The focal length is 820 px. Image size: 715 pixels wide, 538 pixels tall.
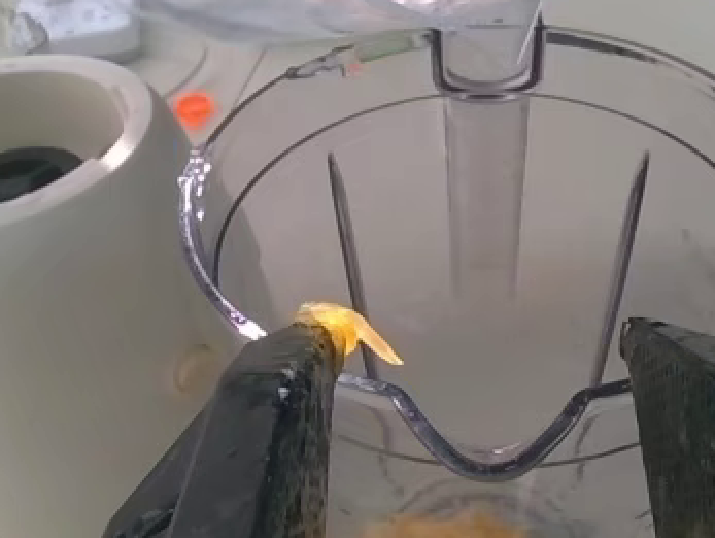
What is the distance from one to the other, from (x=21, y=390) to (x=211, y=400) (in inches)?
7.83

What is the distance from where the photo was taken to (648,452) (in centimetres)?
9.2

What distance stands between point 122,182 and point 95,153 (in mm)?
48

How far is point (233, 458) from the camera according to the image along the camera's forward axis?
67 mm

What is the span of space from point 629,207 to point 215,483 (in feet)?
0.550

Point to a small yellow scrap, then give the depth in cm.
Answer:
(345, 332), 10.3 cm

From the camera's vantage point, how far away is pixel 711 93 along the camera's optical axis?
0.579 feet

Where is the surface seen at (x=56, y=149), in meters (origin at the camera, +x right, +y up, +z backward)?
(-0.107, 0.043, -0.294)

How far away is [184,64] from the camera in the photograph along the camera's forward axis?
0.624 meters

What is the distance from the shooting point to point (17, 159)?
0.956 ft

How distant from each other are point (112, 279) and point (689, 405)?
198mm

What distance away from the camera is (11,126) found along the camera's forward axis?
296 millimetres

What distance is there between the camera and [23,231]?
23.5 centimetres

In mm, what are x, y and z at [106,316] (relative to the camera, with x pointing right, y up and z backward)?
(-76, -14, -249)

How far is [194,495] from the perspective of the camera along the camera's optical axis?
64 mm
